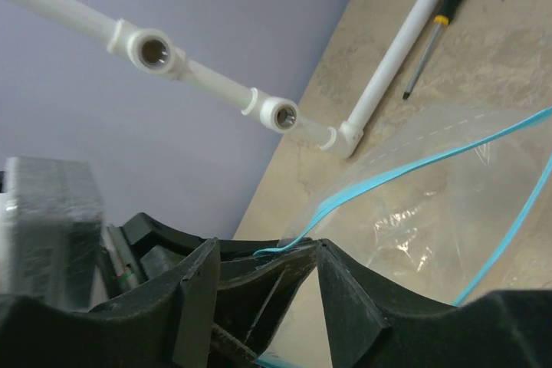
Turning the image 90 degrees counterclockwise, in which half would the bag at x=427, y=208 land, bottom or top?
A. bottom
B. top
-> B. top
Which way should the bag at x=427, y=208 be pushed to move it toward the nearest side edge of the photo, right or left?
A. right
B. left
-> A. right
